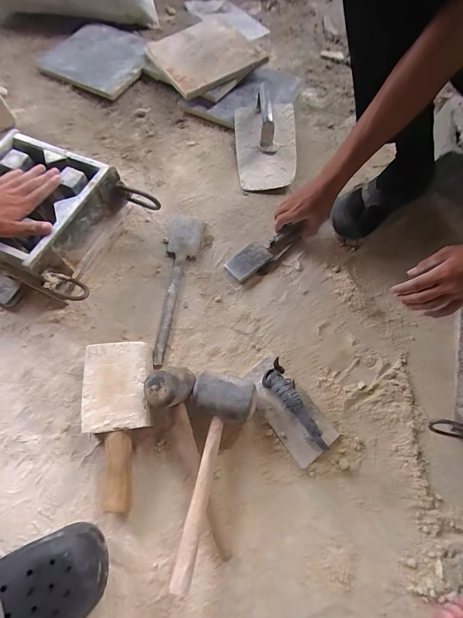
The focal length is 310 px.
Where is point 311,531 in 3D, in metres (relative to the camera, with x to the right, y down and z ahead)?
(0.126, 0.350, 0.492)

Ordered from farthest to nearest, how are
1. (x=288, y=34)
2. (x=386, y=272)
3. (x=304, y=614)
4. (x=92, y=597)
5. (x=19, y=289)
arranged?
(x=288, y=34) > (x=386, y=272) > (x=19, y=289) > (x=304, y=614) > (x=92, y=597)

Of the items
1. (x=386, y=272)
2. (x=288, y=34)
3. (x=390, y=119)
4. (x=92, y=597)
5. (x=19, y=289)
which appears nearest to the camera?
(x=92, y=597)

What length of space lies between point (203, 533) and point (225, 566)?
0.057 m

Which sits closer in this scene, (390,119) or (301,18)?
(390,119)

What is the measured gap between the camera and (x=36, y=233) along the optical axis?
502 mm

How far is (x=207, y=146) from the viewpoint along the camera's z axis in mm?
774

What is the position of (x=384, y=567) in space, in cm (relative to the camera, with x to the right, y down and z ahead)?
(23.3, 39.4, 47.5)

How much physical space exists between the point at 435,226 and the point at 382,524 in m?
0.612

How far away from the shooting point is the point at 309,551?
481 millimetres

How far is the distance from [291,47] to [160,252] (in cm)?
86.6

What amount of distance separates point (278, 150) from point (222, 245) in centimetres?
29.4

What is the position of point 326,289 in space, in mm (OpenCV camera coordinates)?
(198, -42, 649)

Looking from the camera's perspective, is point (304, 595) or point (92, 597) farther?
point (304, 595)

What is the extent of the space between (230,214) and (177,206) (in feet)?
0.392

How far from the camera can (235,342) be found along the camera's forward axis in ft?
1.956

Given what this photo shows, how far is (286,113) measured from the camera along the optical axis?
2.536 ft

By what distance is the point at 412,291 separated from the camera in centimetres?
49.9

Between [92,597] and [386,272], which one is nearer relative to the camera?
[92,597]

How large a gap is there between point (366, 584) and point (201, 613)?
24.7 centimetres

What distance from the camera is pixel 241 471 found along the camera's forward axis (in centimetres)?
52.0

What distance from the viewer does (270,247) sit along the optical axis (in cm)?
66.9

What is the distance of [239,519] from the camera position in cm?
49.7
